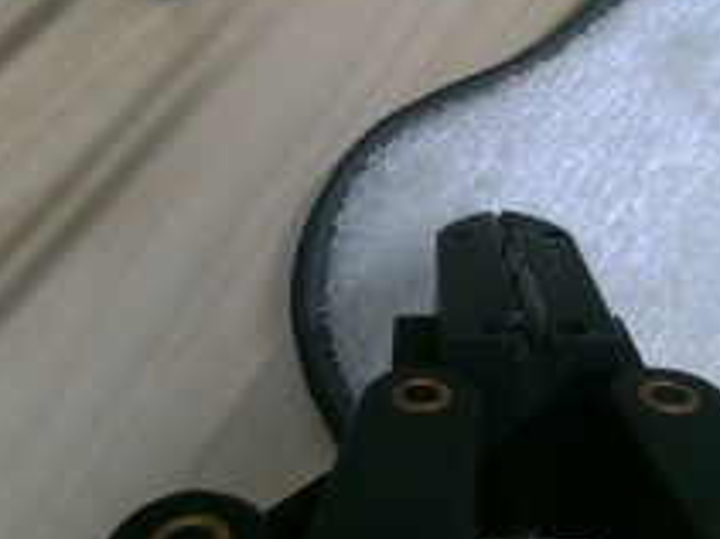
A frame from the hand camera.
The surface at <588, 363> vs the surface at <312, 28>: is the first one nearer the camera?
yep
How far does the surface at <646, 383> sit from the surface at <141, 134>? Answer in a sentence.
The Euclidean distance from the surface at <141, 134> to the surface at <646, 383> measures 105 mm.
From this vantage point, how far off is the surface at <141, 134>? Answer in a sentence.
In camera coordinates, the surface at <141, 134> has a depth of 142 mm.
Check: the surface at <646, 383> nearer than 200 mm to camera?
yep
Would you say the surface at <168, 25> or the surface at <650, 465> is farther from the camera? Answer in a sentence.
Of the two, the surface at <168, 25> and the surface at <650, 465>, the farther is the surface at <168, 25>.
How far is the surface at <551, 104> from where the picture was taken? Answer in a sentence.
In camera coordinates, the surface at <551, 104> has a depth of 140 mm.
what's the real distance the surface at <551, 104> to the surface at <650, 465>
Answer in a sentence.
The distance separating the surface at <551, 104> and the surface at <650, 465> is roughly 94 mm.
